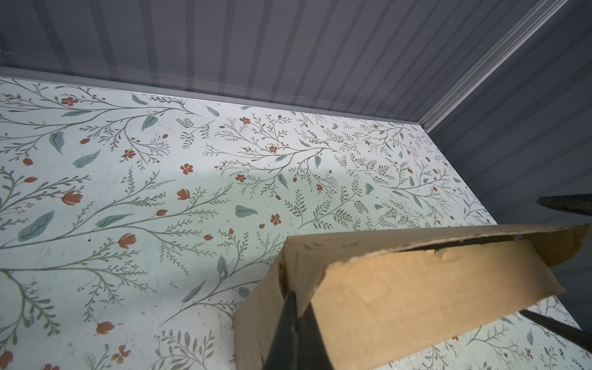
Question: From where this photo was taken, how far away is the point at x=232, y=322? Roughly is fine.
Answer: About 0.22 m.

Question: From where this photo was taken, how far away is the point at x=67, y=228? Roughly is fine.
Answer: About 0.21 m.

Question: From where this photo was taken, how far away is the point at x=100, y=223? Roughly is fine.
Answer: About 0.22 m.

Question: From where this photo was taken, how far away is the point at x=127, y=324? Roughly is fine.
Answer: About 0.19 m.

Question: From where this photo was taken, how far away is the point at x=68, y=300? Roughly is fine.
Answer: About 0.18 m.

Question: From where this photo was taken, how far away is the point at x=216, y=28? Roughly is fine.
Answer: About 0.34 m.

